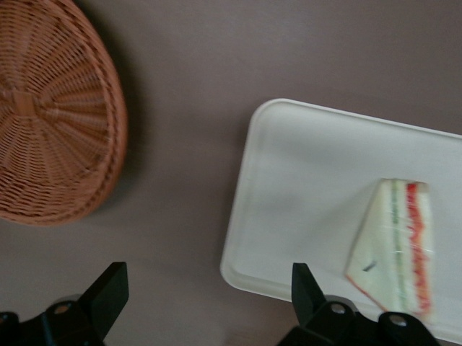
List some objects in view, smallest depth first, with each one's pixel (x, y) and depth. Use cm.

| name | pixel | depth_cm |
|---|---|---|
| wrapped sandwich | [390, 261] | 28.9 |
| white tray | [310, 174] | 33.4 |
| brown wicker basket | [63, 121] | 34.0 |

